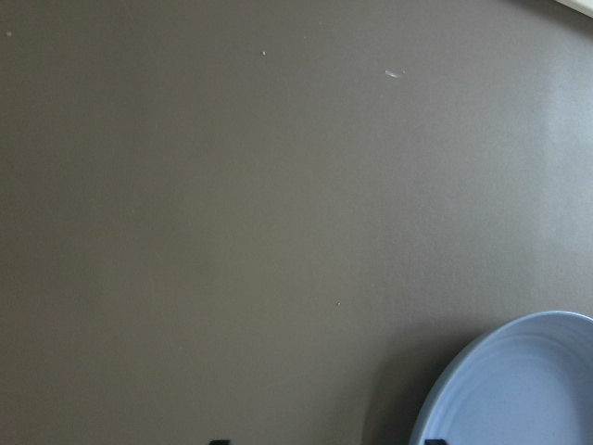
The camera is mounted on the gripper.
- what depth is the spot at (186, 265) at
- approx. 23.9 cm
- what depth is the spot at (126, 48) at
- approx. 23.1 cm
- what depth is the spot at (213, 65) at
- approx. 24.6 cm
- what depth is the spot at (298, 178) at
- approx. 26.2 cm
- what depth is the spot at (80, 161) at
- approx. 22.2 cm
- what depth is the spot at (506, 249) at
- approx. 31.5 cm
